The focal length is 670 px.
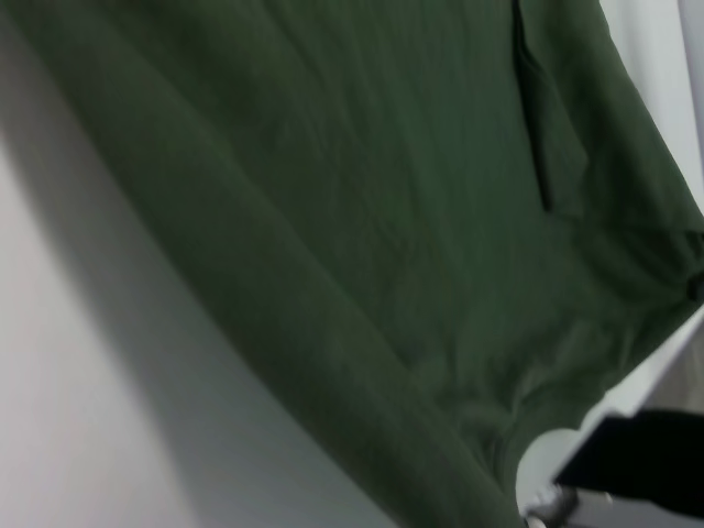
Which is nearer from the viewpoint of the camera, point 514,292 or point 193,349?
point 193,349

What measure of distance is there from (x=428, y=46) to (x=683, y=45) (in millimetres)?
571

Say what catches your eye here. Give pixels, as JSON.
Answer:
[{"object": "shirt", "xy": [374, 198]}]

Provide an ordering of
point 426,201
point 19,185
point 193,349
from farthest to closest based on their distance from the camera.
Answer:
point 426,201 → point 193,349 → point 19,185

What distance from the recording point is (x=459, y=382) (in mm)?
305

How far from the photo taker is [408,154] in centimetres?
29.0

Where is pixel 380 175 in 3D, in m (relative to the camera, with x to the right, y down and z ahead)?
(0.015, -0.038, 0.275)

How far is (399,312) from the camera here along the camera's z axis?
27.7cm

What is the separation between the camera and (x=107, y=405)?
0.573 ft

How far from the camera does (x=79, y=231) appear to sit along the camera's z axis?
17.3 centimetres

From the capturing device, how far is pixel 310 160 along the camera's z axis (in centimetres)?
24.4

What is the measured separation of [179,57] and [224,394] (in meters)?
0.10

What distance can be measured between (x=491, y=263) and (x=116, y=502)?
0.726ft

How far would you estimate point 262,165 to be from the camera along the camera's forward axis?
0.23 metres

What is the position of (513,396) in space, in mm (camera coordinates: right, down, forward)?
(83, 63, 332)

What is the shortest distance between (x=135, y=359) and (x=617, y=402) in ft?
1.25

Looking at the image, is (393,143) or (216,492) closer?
(216,492)

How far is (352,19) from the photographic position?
0.27 meters
